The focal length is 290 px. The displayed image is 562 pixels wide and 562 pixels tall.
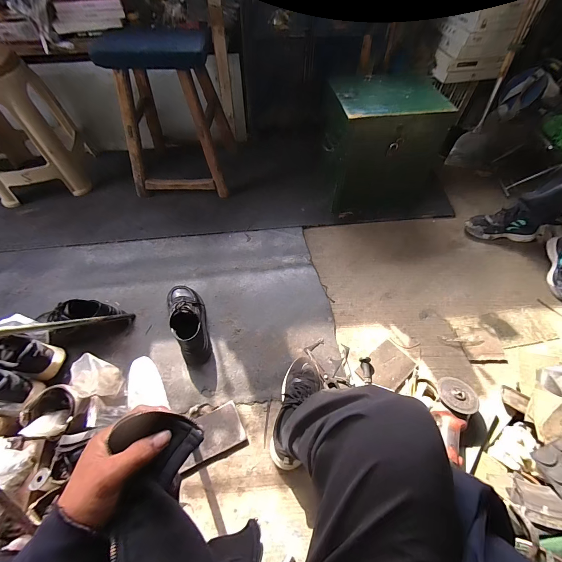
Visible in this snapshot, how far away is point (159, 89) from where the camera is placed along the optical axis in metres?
1.03

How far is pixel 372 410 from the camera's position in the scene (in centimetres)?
32.8

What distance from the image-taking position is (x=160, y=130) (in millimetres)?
1112

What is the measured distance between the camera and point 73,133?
104.8 cm

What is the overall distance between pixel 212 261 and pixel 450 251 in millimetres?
818

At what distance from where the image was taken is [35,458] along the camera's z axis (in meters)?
0.57

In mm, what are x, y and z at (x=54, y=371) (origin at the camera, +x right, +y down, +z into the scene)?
(-560, 223, 711)

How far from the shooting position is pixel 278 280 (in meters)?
0.92

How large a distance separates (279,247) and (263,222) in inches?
5.88

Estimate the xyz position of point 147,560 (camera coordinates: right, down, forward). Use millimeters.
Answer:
(-114, 238, 245)

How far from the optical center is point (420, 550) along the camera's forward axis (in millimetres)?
280

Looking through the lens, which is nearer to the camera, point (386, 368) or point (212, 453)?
point (212, 453)

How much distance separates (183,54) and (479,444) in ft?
4.01

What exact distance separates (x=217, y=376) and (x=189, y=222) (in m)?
0.57

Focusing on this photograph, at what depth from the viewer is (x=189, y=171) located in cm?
128.5

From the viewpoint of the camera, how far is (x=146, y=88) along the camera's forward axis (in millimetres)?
988

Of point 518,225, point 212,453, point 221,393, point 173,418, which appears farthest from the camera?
point 518,225

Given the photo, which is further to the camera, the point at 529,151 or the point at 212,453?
the point at 529,151

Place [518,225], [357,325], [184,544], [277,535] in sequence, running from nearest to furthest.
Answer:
[184,544] < [277,535] < [357,325] < [518,225]

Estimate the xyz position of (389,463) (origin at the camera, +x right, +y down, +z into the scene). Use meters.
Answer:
(0.110, 0.186, 0.294)

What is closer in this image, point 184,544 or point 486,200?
point 184,544

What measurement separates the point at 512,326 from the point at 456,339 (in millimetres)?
189

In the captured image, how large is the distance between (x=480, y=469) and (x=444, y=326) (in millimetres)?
364
